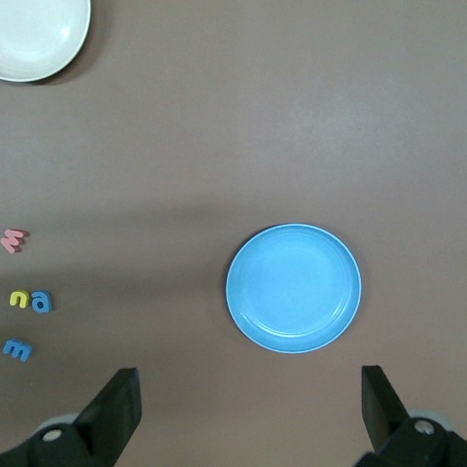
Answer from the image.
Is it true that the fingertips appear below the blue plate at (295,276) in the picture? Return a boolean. True
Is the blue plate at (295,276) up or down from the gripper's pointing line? down
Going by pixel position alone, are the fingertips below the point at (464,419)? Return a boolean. False
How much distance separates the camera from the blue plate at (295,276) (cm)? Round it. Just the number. 56
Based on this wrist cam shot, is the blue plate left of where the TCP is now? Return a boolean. False
